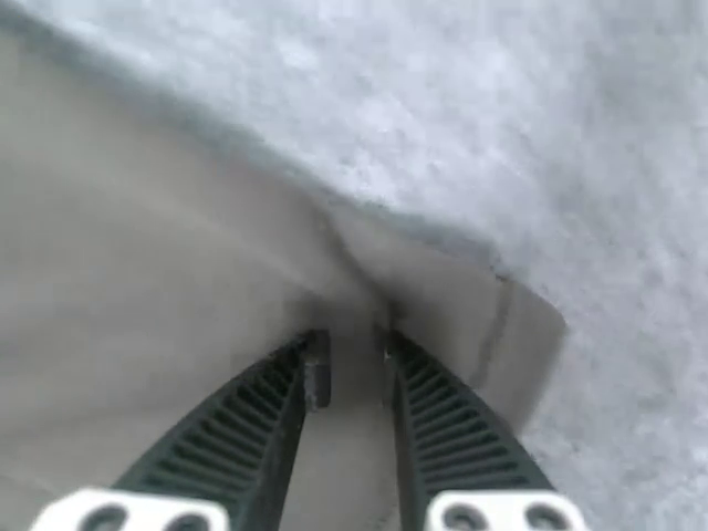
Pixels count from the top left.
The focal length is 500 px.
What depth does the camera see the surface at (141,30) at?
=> Roughly 10.7 cm.
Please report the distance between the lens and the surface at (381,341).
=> 12.8 cm.
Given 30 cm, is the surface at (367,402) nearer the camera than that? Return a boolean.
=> true
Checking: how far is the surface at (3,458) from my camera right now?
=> Roughly 12.7 cm.
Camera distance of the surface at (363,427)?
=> The camera is 13.5 cm from the surface at (363,427).
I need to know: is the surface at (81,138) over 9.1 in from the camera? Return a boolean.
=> false
